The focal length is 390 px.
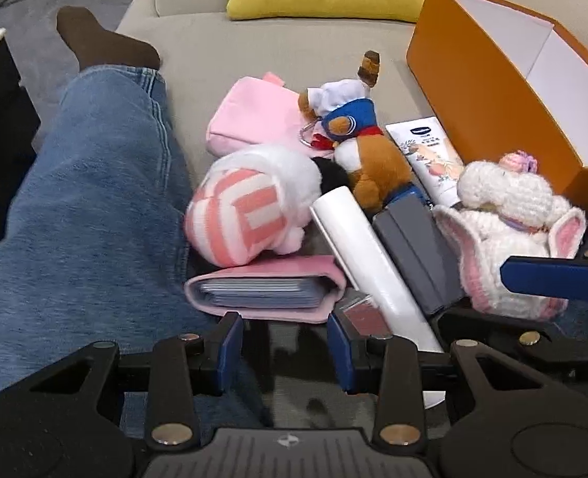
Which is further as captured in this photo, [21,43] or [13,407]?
[21,43]

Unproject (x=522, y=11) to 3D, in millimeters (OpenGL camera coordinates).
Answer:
(302, 294, -379)

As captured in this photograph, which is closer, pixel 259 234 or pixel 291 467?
pixel 291 467

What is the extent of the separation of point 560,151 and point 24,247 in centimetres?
33.4

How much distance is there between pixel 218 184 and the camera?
0.796 feet

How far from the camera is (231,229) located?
0.231 metres

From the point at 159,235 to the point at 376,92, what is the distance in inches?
12.81

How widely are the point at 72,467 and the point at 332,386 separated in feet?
0.720

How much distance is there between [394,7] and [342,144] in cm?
36.3

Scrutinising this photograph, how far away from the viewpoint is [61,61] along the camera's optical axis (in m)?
1.385

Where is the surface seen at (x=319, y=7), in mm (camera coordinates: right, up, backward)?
(39, 349, -512)

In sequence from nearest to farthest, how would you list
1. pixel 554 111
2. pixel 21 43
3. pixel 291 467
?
pixel 291 467 < pixel 554 111 < pixel 21 43

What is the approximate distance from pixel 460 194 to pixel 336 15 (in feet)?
1.384

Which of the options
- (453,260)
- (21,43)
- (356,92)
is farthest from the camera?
(21,43)

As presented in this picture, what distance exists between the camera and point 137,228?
0.699 ft

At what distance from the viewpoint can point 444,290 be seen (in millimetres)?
231

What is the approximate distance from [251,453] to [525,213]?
0.737ft

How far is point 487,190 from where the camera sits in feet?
0.755

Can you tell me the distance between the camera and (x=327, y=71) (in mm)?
454

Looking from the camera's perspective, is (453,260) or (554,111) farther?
(554,111)

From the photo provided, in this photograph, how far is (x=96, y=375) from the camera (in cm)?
7.5

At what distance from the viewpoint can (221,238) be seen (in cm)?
23.0

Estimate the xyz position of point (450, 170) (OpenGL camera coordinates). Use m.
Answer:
(0.141, 0.060, -0.326)
